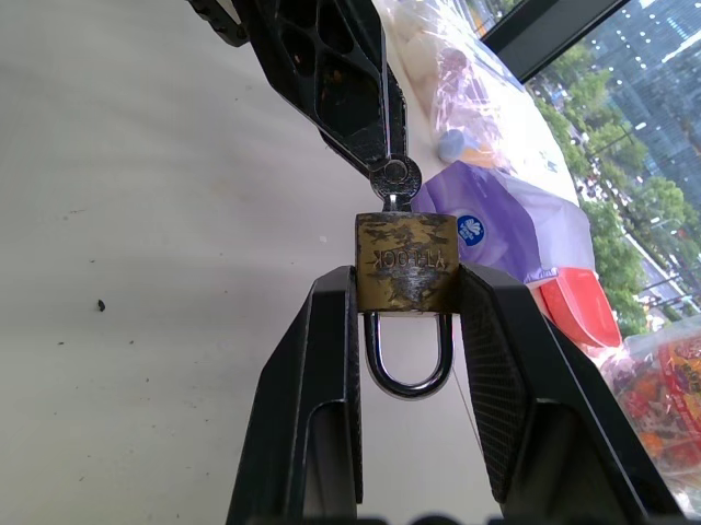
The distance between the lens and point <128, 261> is 18 centimetres.
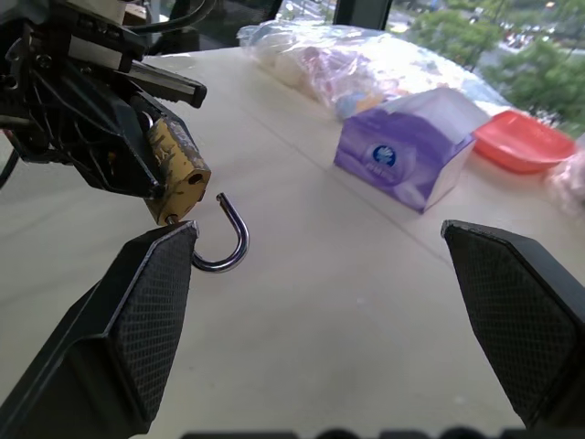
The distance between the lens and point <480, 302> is 8 centimetres.
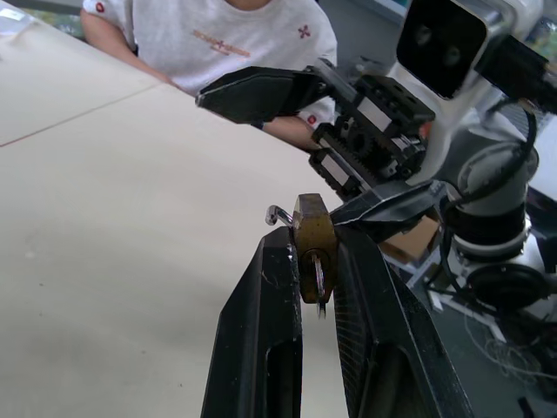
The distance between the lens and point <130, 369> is 18 centimetres.
